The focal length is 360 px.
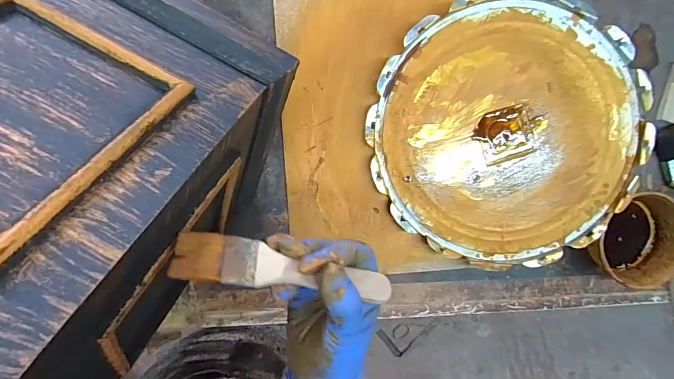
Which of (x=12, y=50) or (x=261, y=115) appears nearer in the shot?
(x=12, y=50)

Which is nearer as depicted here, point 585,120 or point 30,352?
point 30,352

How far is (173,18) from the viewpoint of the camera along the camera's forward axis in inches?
10.28

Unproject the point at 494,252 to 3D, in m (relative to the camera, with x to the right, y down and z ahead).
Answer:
(0.189, 0.076, 0.433)

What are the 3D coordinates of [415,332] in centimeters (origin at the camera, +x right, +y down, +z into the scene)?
(26.2, 47.6, 120.5)

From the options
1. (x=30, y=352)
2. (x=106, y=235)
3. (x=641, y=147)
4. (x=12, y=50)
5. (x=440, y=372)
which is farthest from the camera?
(x=440, y=372)

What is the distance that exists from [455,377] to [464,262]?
951 mm

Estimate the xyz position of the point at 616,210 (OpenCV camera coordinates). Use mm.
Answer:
(319, 24, 411)

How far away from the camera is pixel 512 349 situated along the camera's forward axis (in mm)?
1202

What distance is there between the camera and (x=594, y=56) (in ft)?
1.307

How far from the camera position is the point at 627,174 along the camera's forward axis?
0.410 metres

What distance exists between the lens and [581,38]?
1.318ft

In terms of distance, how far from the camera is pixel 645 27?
0.462 metres

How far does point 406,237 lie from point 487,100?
0.605 feet

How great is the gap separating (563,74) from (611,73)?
0.176 ft

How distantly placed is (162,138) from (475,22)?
0.356 metres

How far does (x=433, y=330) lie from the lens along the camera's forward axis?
47.56 inches

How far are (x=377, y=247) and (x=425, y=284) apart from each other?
0.256ft

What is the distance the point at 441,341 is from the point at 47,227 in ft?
4.098

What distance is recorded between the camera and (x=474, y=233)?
1.409 ft

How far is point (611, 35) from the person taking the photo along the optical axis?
395 millimetres

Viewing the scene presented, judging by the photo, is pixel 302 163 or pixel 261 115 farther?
pixel 302 163

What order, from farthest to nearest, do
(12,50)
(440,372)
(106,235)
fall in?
1. (440,372)
2. (12,50)
3. (106,235)
